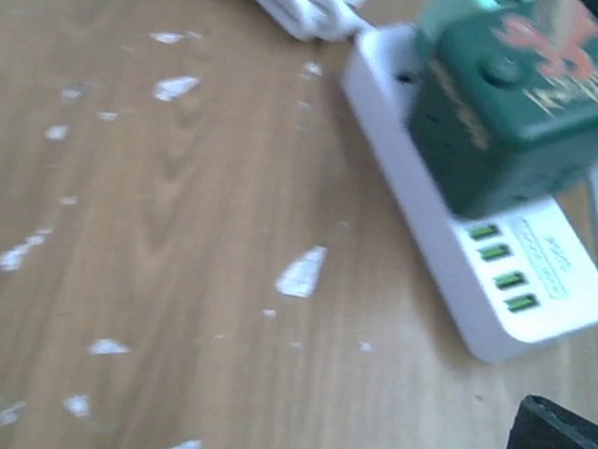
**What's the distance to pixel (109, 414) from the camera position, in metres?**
0.210 m

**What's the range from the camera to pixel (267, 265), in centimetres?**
24.8 cm

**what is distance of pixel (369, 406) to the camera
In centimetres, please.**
22.7 cm

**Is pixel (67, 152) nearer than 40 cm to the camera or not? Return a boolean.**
true

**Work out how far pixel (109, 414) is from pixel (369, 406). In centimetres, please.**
10.2 cm

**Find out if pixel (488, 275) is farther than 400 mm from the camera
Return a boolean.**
false

